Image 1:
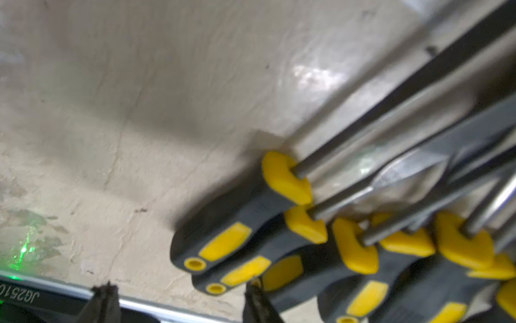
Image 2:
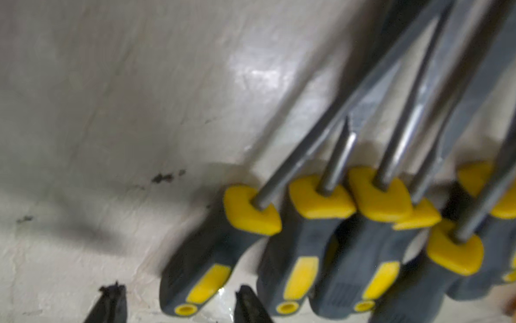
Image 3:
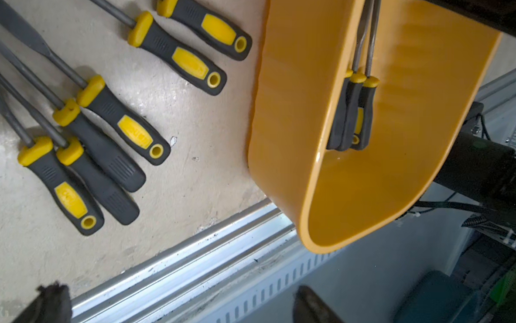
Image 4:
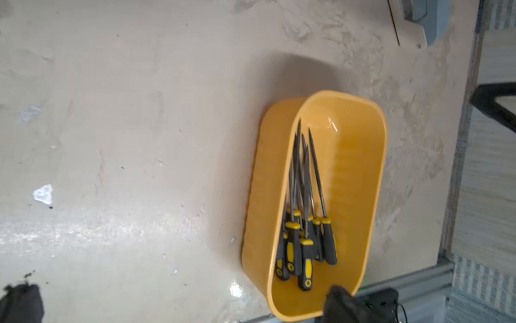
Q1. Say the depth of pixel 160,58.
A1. I'd estimate 27.4 cm.

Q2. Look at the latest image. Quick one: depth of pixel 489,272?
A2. I'd say 72.7 cm.

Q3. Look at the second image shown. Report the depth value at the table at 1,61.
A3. Its depth is about 4.7 cm.

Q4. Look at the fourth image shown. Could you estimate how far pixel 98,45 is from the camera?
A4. 23.4 cm from the camera.

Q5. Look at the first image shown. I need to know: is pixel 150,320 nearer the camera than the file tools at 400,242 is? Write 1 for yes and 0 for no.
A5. 0

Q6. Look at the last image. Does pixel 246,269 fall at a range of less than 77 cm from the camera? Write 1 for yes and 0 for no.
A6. 1

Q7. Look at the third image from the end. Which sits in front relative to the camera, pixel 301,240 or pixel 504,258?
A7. Looks like pixel 301,240.

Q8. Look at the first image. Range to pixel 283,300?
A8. Approximately 12.9 cm.

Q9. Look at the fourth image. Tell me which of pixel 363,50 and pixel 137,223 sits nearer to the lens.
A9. Pixel 137,223 is closest.

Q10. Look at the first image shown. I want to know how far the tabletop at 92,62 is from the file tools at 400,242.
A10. Best guess: 10.7 cm.

